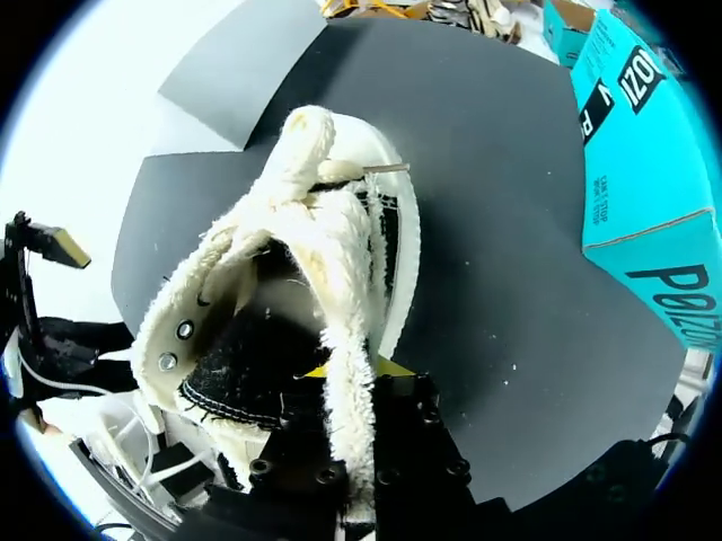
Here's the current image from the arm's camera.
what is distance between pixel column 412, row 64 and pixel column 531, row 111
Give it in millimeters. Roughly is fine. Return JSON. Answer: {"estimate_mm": 147}
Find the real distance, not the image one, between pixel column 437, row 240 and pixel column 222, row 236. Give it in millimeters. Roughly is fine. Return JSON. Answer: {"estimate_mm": 152}
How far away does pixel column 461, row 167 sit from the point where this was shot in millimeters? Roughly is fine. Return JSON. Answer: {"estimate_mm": 181}
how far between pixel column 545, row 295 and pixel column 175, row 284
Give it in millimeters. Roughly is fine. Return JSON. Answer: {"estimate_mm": 248}
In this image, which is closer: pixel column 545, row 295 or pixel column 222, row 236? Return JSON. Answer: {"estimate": "pixel column 222, row 236"}
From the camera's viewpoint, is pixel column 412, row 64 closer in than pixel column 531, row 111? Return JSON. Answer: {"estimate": false}
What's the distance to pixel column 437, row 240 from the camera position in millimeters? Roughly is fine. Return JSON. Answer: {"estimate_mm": 182}
